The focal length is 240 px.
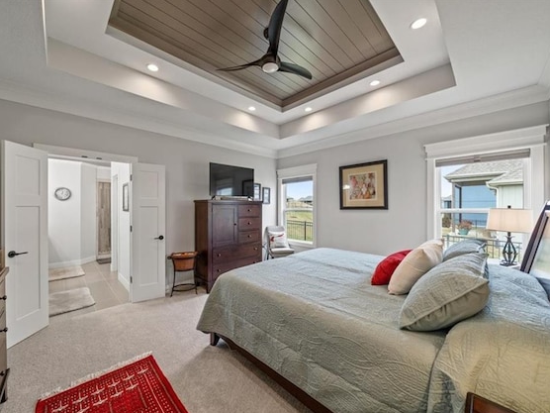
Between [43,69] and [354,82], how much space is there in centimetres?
341

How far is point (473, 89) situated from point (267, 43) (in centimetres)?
239

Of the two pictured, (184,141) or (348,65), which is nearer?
(348,65)

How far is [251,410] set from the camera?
5.36 feet

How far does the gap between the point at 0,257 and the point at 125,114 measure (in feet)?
7.79

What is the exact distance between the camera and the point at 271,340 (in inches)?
69.8

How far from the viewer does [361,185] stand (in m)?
4.35

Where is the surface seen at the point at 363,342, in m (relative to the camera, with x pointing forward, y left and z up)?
(1.35, -0.47, -0.73)

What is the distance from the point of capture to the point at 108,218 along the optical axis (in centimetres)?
641

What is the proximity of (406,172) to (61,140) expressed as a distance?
4.76 metres

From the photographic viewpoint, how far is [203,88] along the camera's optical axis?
3.19 meters

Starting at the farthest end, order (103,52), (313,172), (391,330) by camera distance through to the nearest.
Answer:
(313,172)
(103,52)
(391,330)

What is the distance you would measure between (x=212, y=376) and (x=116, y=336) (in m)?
1.30

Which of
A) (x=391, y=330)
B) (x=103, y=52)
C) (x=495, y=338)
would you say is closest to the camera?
(x=495, y=338)

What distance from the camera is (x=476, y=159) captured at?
11.0 feet

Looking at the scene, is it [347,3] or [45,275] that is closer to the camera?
[347,3]

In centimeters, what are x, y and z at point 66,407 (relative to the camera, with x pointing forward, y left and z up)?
(156, 142, -136)

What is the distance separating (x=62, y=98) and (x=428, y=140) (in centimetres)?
488

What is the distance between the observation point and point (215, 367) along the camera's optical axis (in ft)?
6.68

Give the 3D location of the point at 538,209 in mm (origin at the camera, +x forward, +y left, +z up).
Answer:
(2942, -2938, -34)

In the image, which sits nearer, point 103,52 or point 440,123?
point 103,52

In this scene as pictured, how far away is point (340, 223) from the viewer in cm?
463

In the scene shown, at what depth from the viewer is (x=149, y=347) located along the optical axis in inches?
90.9
